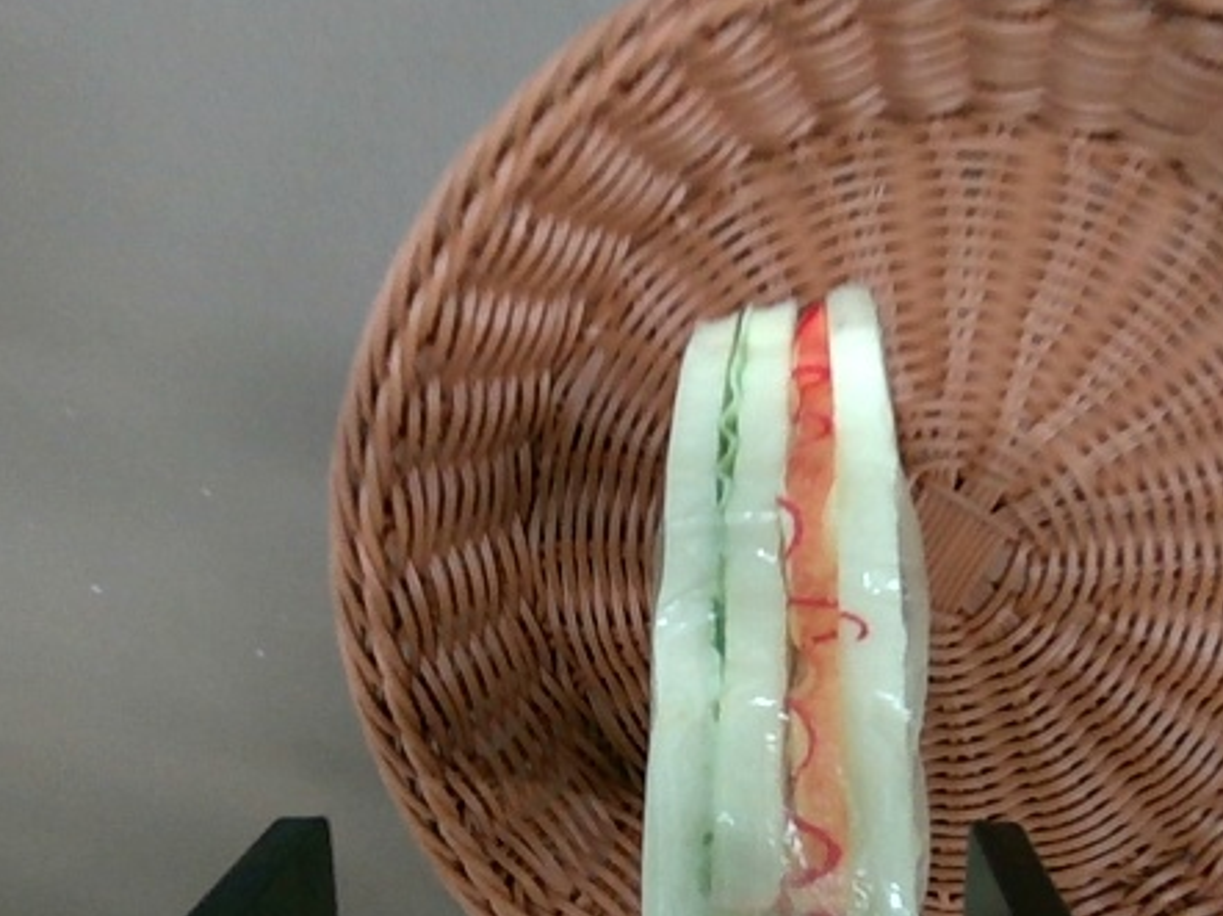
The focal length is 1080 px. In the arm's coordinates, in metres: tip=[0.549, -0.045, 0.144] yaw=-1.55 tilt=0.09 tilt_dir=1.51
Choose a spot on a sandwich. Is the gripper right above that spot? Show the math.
Sandwich: pixel (784, 698)
Going straight down, the gripper lands at: (686, 748)
Gap right in the picture ≈ 0.018 m
Gap up in the picture ≈ 0.009 m
Picture right, in the arm's axes = (cos(yaw), sin(yaw)) = (cos(-1.55), sin(-1.55)) = (0.021, -1.000)
Picture up, in the arm's axes = (-sin(yaw), cos(yaw)) = (1.000, 0.021)
Move = gap right × picture right + gap up × picture up = 0.018 × (0.021, -1.000) + 0.009 × (1.000, 0.021) = (0.009, -0.018) m
New position = tip + move = (0.549, -0.045) + (0.009, -0.018) = (0.558, -0.063) m
Length of the move = √(0.009² + (-0.018)²) = 0.02012 m
Lined up (within 0.02 m)? 0.02012 ≥ 0.02, so no
